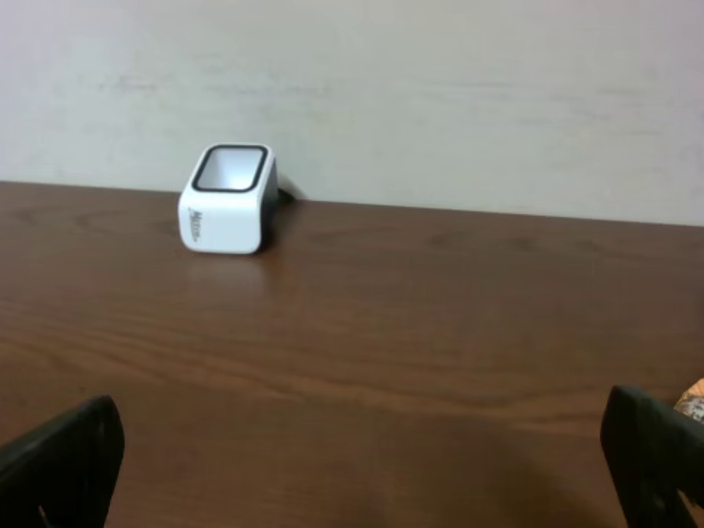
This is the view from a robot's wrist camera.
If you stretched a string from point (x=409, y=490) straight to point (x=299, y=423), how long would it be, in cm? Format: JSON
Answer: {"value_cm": 8.5}
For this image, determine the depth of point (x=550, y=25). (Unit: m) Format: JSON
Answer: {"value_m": 0.487}
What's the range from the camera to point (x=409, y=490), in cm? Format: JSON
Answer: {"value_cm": 27.3}
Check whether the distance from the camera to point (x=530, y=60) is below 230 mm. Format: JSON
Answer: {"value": false}
